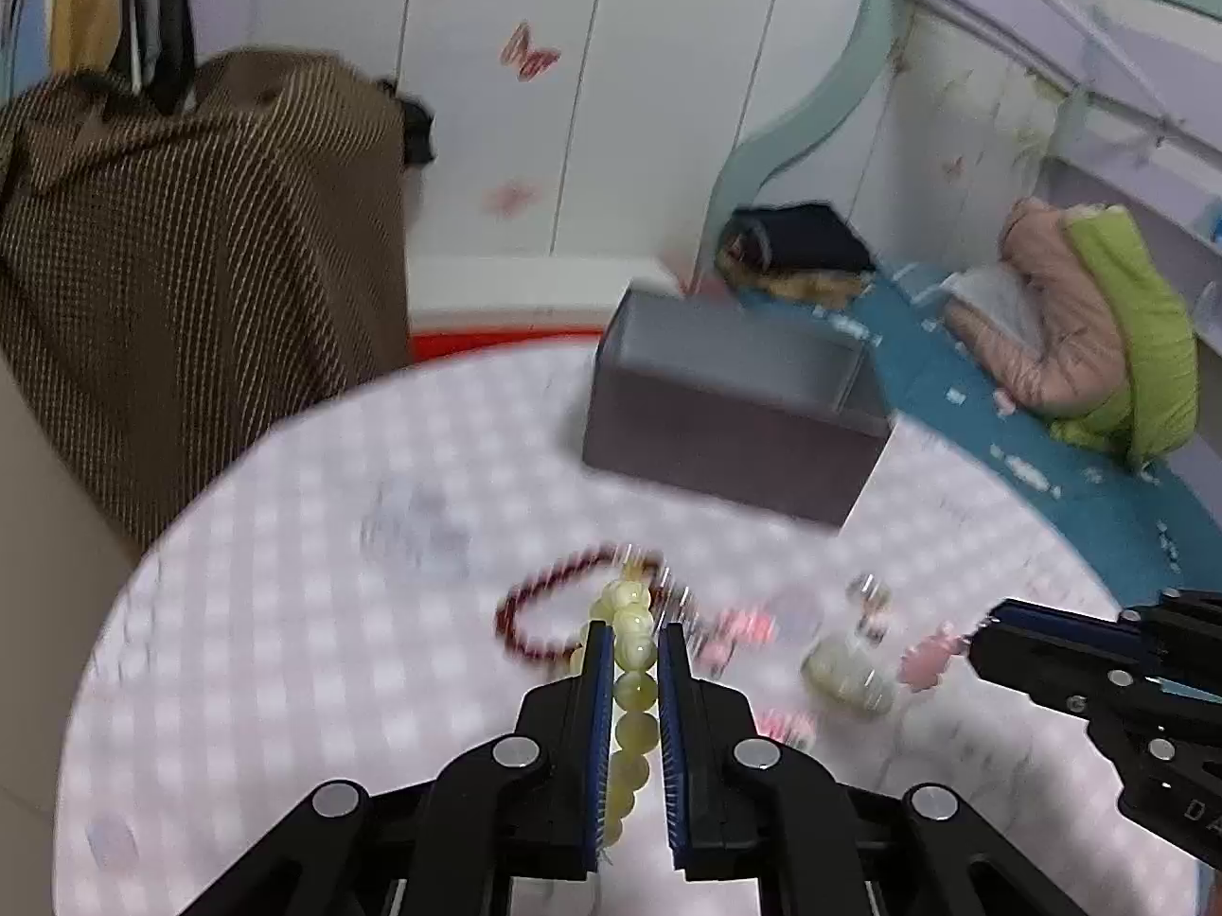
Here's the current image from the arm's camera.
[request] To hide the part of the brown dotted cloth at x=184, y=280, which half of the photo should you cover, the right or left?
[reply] left
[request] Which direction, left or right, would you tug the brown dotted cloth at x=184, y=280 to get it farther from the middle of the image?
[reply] left
